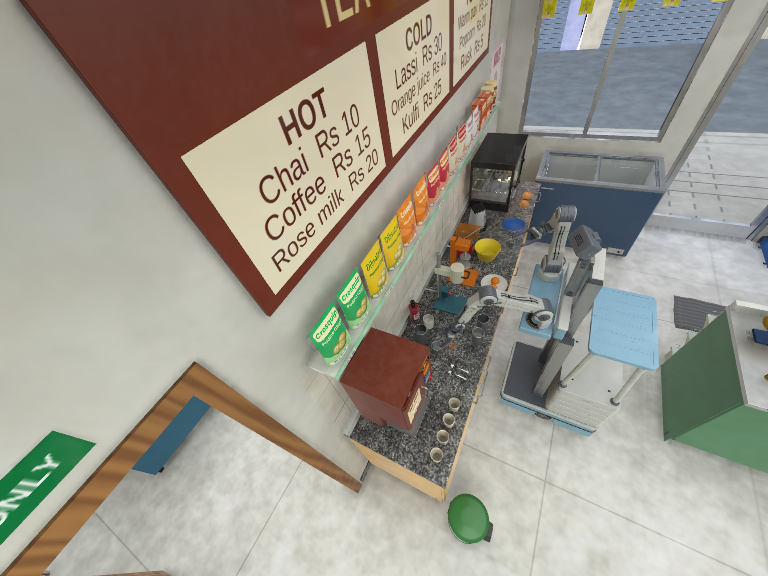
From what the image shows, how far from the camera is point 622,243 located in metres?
3.285

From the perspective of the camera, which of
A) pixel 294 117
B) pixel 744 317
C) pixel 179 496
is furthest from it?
pixel 179 496

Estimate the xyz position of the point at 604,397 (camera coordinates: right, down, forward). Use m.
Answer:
(1.436, 0.713, 1.980)

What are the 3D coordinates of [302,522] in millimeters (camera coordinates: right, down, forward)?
(-623, 1792, 2323)

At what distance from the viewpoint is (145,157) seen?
0.607 meters

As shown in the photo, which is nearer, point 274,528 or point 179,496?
point 274,528

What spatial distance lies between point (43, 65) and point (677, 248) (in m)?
4.804

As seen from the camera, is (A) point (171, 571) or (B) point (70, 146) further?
(A) point (171, 571)

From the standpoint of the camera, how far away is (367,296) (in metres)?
1.490

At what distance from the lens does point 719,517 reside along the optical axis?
6.491 feet

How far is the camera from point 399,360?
1.527m

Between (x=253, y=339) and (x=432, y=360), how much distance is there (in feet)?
4.445

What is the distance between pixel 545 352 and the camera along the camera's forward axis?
2460 mm

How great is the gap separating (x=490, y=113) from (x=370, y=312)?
2.196 meters

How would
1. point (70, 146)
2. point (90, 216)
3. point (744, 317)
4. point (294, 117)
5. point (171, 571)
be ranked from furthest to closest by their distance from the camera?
point (171, 571) > point (744, 317) > point (294, 117) > point (90, 216) > point (70, 146)

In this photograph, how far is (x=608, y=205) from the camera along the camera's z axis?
306.5 cm

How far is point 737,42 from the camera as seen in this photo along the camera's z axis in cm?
237.9

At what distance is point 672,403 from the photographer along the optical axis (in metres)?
2.311

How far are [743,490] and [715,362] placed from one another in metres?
0.919

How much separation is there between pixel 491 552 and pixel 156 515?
2.649 metres

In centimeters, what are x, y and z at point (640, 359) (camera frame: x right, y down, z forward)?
(134.3, 37.4, 159.2)

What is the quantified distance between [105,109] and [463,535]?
2.436m

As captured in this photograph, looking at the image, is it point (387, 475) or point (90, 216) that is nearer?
point (90, 216)
